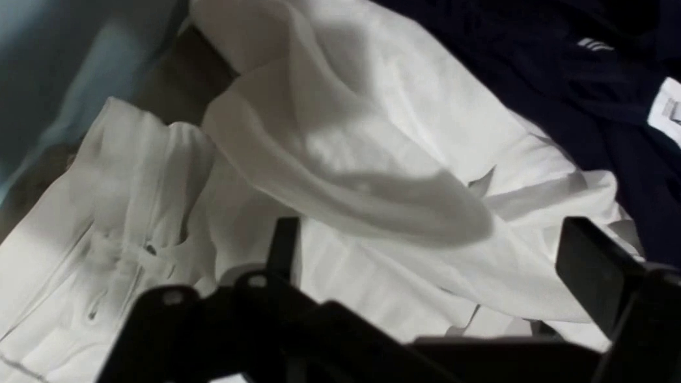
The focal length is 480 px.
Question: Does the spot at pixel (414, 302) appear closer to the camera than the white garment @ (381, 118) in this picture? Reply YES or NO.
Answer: NO

